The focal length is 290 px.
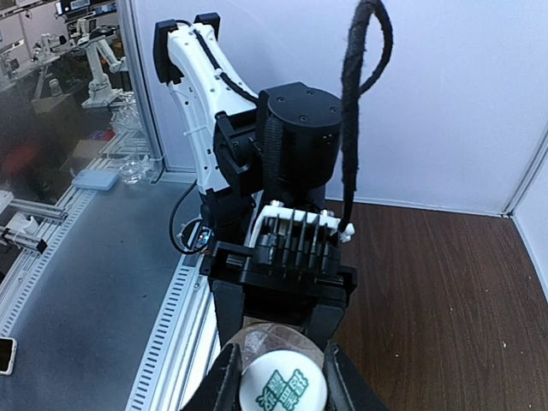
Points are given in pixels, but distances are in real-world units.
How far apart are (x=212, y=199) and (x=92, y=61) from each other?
1028 millimetres

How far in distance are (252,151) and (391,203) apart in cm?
51.3

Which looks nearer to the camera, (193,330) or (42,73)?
(193,330)

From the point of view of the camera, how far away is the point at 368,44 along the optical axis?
0.473 meters

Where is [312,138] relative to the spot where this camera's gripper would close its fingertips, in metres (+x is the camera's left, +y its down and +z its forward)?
(-0.020, -0.097, 0.092)

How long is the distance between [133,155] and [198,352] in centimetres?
60.8

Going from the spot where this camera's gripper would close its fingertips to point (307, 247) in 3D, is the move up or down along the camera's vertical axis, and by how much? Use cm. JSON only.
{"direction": "up", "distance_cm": 3.4}

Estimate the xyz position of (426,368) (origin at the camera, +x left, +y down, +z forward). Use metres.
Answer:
(-0.247, 0.274, 0.387)

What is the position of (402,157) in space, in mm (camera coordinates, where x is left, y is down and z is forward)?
(-287, -109, 630)

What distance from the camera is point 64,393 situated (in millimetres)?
328

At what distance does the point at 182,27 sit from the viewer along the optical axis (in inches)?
12.76

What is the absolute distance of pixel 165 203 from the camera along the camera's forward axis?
666 millimetres

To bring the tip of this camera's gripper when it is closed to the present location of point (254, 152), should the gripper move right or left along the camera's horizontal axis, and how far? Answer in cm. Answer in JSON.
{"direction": "left", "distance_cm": 2.3}

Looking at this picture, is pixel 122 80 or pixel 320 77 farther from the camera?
pixel 122 80

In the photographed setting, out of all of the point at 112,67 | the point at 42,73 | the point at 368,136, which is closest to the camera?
the point at 368,136

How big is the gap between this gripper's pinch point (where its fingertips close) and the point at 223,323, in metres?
0.079

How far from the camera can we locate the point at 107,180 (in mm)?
711

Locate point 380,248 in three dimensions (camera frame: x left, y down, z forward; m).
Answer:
(-0.211, 0.093, 0.573)

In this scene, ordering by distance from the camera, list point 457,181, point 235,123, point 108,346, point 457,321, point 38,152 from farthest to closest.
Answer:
point 38,152 → point 457,181 → point 457,321 → point 108,346 → point 235,123

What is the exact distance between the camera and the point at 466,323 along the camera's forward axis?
438mm

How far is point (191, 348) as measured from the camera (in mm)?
420

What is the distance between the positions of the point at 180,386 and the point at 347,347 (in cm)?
27.5

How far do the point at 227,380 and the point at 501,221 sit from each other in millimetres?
830

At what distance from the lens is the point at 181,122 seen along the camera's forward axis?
25.50 inches

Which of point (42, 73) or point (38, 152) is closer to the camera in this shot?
point (38, 152)

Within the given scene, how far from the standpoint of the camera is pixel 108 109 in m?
1.060

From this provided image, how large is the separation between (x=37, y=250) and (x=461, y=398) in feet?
3.068
